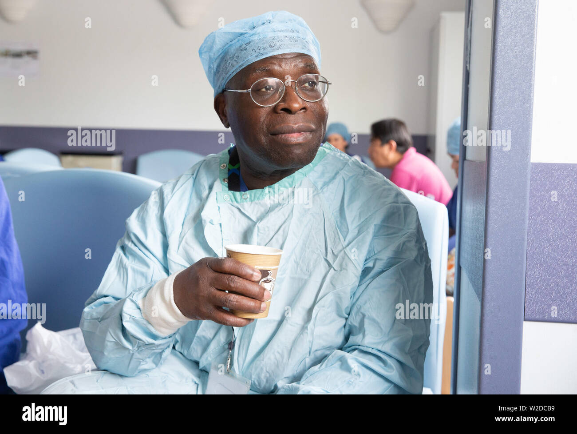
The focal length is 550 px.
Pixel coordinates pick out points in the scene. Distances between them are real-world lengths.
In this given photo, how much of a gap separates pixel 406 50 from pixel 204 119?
2.48 meters

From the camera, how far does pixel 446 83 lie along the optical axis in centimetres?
579

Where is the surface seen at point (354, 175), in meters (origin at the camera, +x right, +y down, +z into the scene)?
(0.15, -0.10, 1.26)

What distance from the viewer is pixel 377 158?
412 centimetres

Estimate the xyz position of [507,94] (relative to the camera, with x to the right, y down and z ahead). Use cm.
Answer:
(32, -18, 81)

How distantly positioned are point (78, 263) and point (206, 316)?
0.84 m

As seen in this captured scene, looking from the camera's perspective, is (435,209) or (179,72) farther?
(179,72)

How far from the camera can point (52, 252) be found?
5.58ft

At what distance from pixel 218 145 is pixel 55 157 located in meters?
1.77

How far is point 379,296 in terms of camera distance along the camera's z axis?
1110 mm

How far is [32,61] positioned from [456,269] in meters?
6.47

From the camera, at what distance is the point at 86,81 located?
21.0 feet

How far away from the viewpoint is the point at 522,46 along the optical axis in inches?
31.7

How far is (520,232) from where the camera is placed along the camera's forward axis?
0.83 m

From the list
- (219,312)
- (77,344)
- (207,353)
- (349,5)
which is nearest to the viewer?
(219,312)

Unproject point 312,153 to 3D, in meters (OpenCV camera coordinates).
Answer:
(0.05, -0.14, 1.22)

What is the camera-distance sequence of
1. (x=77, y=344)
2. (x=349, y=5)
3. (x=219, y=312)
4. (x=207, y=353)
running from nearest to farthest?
1. (x=219, y=312)
2. (x=207, y=353)
3. (x=77, y=344)
4. (x=349, y=5)

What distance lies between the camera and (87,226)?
169 centimetres

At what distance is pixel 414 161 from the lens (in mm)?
3688

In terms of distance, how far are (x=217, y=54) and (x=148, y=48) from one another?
17.9 feet

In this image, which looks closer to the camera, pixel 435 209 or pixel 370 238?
pixel 370 238

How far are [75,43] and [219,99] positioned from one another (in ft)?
18.9

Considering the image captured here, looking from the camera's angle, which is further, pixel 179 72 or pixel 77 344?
pixel 179 72
